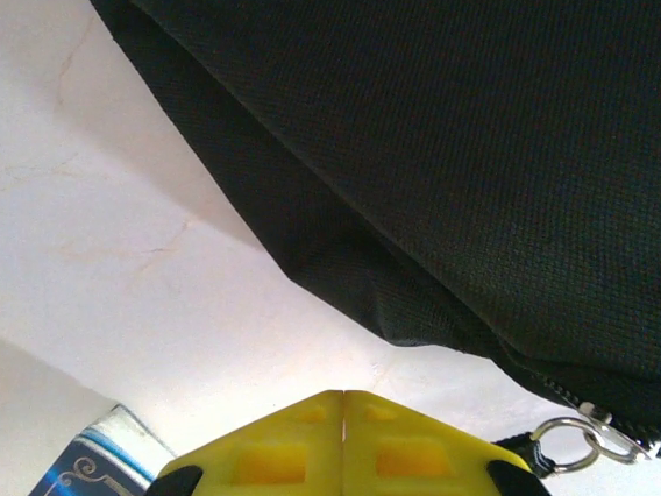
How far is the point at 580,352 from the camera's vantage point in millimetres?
87

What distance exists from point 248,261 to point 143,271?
0.04 metres

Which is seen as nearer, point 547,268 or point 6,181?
point 547,268

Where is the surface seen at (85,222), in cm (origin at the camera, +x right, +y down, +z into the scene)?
(-9.2, -0.9, 17.2)

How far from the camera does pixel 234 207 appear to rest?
0.518 feet

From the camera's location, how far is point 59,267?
0.18 meters

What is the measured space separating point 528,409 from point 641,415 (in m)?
0.07

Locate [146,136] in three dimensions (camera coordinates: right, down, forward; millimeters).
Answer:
(-65, -39, 161)

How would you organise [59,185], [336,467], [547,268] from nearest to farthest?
[336,467]
[547,268]
[59,185]

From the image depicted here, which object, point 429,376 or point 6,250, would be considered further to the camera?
point 6,250

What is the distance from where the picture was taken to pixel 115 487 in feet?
0.53

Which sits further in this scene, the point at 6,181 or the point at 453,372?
the point at 6,181

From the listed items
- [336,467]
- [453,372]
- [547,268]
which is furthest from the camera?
[453,372]

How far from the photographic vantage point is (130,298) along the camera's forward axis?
173 mm

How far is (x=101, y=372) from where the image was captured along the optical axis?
7.13 inches

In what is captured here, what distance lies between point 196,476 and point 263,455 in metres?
0.01

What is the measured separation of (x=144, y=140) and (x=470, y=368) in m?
0.14

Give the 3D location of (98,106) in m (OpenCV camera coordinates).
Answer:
(-0.083, -0.051, 0.164)

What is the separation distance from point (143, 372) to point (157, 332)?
0.059 ft

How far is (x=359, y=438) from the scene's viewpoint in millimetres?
71

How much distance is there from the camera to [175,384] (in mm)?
174

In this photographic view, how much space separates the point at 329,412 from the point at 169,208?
0.11 m

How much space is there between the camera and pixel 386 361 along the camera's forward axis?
15.5 cm
